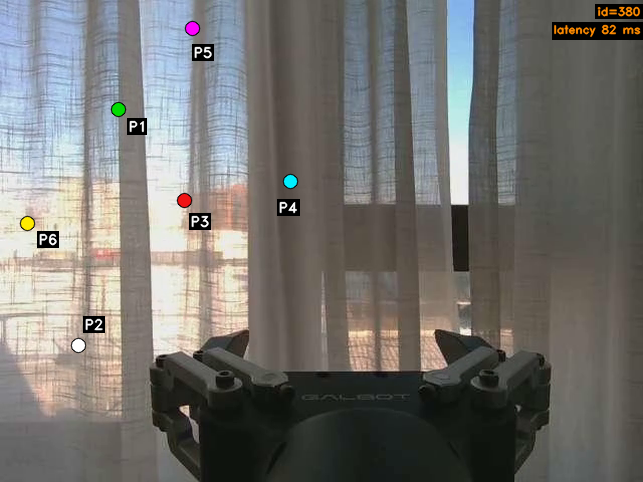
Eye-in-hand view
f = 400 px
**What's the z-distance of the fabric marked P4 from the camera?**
16.7 feet

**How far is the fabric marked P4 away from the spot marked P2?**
11.5 feet

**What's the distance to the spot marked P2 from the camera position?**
16.8 feet

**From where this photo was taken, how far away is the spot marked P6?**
16.9 feet

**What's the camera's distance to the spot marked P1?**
16.9 feet

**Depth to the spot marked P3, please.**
17.4 feet

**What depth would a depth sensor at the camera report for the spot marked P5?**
17.1 feet

